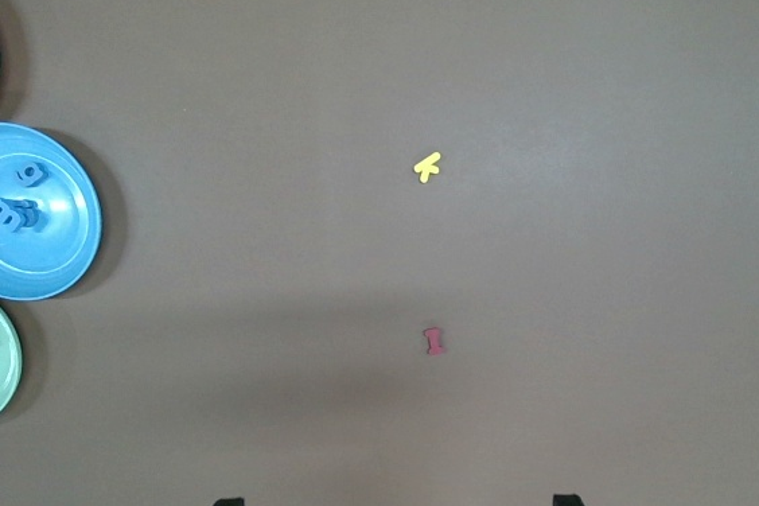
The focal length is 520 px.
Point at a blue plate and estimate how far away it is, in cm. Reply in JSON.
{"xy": [49, 202], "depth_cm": 60.4}
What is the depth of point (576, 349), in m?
0.635
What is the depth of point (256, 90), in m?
0.583
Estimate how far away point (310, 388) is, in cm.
64.8
